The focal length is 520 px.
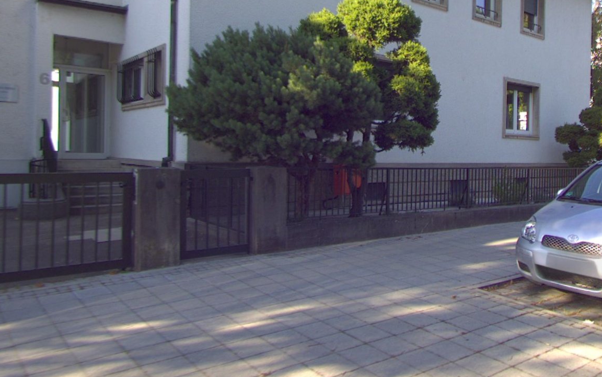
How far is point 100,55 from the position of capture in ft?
45.9

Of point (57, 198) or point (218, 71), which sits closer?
point (218, 71)

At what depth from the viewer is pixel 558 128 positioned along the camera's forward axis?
15707mm

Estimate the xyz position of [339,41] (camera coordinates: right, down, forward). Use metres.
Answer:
(0.62, -2.26, 8.13)

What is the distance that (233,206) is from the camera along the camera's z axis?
8.04 metres

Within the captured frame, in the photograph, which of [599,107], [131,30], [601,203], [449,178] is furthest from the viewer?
[599,107]

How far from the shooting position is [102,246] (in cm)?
767

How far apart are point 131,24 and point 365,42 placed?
18.7ft

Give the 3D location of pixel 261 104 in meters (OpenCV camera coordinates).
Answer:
(-0.52, -1.08, 6.95)

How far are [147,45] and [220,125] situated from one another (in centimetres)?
493

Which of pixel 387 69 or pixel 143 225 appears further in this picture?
pixel 387 69

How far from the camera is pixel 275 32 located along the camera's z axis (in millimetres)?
8073

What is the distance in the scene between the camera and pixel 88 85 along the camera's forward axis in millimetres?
15395

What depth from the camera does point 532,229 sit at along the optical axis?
5.67m

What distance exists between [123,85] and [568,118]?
13895 mm

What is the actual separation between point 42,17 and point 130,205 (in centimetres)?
756

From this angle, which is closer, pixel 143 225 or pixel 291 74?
pixel 143 225

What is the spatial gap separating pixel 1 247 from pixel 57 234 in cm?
98

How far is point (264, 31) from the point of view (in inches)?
310

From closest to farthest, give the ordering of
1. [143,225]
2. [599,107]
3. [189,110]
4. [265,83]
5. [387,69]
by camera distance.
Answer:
[143,225] < [265,83] < [189,110] < [387,69] < [599,107]

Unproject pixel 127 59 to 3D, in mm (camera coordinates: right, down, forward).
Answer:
(-3894, -2801, 12070)

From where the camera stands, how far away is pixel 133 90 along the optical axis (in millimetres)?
11571

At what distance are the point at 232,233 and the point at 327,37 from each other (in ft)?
11.2
